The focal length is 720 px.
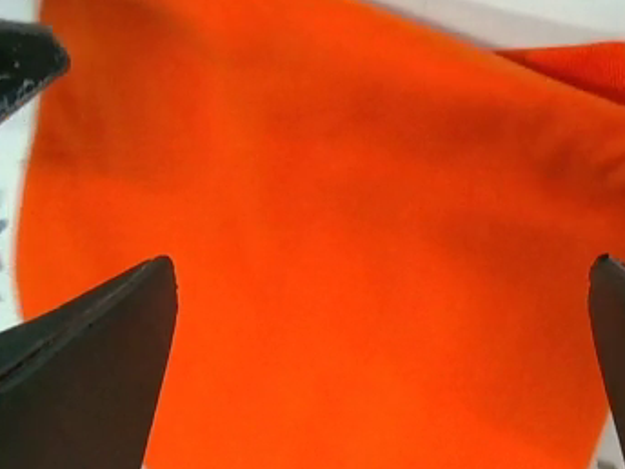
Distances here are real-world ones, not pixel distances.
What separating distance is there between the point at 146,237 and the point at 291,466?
4.06 inches

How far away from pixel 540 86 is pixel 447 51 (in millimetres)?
28

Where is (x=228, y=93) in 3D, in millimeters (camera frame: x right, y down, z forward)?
(-28, -47, 240)

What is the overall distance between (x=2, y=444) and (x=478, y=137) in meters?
0.143

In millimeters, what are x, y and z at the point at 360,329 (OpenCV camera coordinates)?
(17, 32, 244)

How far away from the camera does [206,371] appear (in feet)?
0.942

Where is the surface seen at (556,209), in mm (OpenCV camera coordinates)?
(67, -7, 190)

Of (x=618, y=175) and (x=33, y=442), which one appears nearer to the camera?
(x=33, y=442)

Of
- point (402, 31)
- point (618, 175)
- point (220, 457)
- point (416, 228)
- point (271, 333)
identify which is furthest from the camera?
point (220, 457)

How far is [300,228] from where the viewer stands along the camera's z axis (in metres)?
0.244

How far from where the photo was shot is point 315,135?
0.746 ft

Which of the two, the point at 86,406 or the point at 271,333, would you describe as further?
the point at 271,333

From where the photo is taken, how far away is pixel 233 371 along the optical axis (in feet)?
0.919

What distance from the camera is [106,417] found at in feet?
0.388

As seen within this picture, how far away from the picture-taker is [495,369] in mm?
217

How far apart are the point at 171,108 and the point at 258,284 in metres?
0.070

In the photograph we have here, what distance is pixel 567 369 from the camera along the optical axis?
0.667ft

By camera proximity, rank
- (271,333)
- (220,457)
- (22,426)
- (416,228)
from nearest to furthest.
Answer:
(22,426) < (416,228) < (271,333) < (220,457)

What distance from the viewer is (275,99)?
0.229 m

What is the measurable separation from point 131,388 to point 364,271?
117 mm

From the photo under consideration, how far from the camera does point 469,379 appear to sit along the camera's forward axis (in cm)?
22.3

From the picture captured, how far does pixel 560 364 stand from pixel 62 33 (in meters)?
0.210

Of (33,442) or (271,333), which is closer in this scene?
(33,442)
